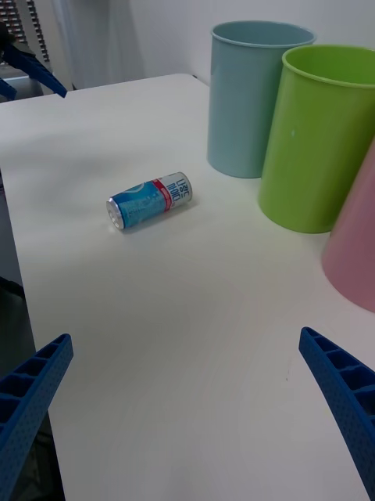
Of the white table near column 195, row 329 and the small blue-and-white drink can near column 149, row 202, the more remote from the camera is the small blue-and-white drink can.
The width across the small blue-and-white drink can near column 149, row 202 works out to 5.4 cm.
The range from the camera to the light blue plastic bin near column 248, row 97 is 47.2 cm.
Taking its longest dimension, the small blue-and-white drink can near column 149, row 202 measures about 13.9 cm.
